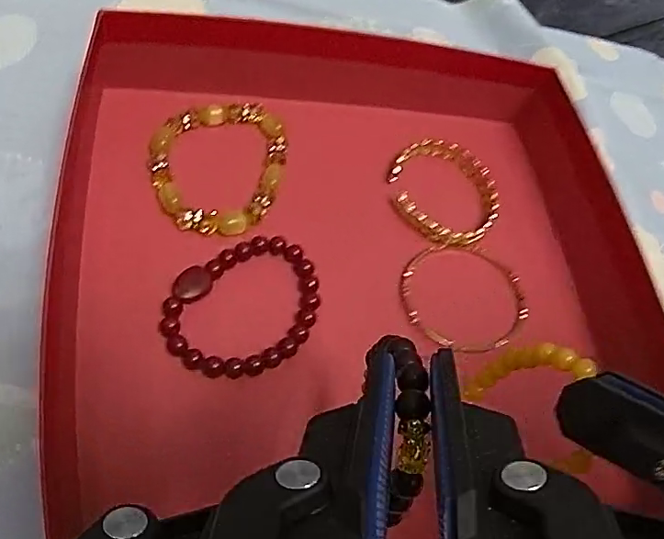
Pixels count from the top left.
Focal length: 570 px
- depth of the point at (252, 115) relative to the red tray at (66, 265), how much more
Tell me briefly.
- Roughly 78 mm farther from the camera.
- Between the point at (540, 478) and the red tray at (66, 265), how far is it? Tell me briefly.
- Looks like 167 mm.
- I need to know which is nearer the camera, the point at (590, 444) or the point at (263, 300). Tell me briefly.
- The point at (590, 444) is closest.
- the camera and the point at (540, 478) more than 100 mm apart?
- nope
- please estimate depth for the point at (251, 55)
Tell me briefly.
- The camera is 250 mm from the point at (251, 55).
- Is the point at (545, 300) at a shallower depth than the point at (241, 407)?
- nope
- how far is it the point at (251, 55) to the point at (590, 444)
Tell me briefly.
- I get 216 mm.
